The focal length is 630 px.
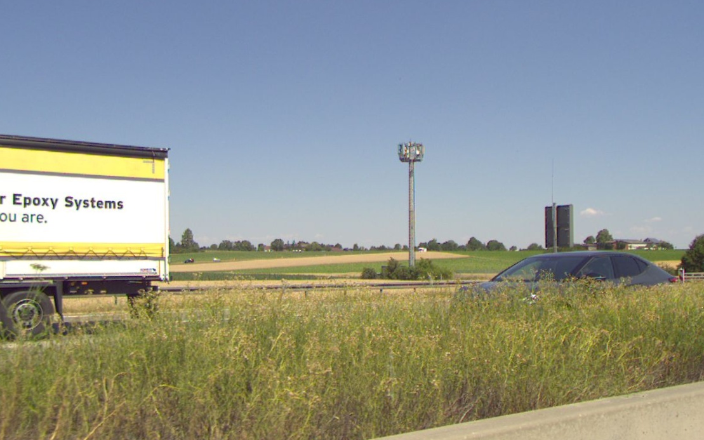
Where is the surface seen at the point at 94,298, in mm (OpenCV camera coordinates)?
(-1513, 439, 3534)

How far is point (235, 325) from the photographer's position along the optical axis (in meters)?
3.41

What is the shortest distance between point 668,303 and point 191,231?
1089 cm

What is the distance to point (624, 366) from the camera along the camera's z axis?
3512 millimetres

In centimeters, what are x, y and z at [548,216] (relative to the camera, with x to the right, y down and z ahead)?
(1206, -17, 4032)

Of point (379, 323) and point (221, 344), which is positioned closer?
point (221, 344)

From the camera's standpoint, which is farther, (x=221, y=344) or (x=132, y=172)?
(x=132, y=172)

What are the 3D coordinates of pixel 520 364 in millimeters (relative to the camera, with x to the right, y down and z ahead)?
(859, 715, 3290)

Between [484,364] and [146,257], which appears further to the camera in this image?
[146,257]

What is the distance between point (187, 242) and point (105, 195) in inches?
82.6

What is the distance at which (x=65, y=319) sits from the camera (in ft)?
11.6

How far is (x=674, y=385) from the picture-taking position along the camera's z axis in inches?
127

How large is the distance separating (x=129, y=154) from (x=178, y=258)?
2.47 m

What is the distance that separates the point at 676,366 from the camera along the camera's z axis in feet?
14.8

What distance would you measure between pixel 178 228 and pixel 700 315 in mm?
11175

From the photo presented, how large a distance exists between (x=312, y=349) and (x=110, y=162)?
11.4m

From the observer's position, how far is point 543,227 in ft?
133

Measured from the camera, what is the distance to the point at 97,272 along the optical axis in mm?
12780

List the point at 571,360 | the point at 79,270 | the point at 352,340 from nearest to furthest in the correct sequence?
the point at 571,360, the point at 352,340, the point at 79,270

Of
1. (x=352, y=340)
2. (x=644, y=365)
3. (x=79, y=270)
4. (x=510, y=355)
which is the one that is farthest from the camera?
(x=79, y=270)

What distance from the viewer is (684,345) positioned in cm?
466

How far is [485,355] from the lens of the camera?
3.72m

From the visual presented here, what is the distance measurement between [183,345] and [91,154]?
1070 cm
